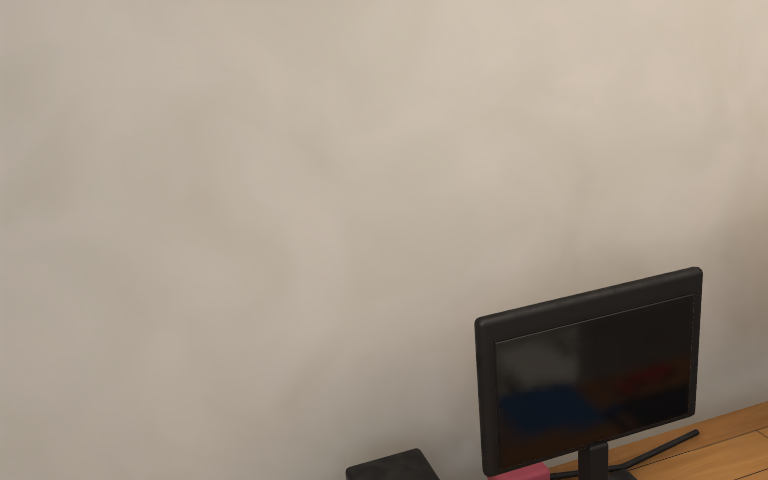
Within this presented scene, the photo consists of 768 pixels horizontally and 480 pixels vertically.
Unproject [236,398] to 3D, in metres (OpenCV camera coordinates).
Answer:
(-0.343, 0.368, 1.668)

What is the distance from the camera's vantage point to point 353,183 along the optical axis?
1.609 m

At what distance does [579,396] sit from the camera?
146.8cm

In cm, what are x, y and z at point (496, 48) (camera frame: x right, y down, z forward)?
(25.5, -43.3, 162.5)

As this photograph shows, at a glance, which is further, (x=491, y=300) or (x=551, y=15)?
(x=491, y=300)

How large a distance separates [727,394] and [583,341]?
1021mm

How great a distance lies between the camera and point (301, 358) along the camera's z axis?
5.550 feet

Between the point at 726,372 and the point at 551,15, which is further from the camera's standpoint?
the point at 726,372

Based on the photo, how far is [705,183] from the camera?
192.2 cm

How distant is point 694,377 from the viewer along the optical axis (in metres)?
1.562

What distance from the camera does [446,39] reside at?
1582 millimetres

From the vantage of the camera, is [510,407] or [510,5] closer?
[510,407]

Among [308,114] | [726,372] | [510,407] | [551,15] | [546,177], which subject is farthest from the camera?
[726,372]

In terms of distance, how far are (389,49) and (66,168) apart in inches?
27.73

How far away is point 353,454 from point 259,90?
93.0cm

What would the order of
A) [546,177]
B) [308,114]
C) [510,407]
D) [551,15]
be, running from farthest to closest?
[546,177] → [551,15] → [308,114] → [510,407]

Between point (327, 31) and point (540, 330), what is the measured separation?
74.9 centimetres

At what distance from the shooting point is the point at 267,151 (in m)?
1.527

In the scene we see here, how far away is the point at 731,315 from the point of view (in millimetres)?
2089

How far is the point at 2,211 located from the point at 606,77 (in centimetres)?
136.6

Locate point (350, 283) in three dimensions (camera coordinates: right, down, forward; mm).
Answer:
(-78, 102, 1676)

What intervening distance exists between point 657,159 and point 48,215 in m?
1.444

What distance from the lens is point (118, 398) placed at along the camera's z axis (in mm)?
1579
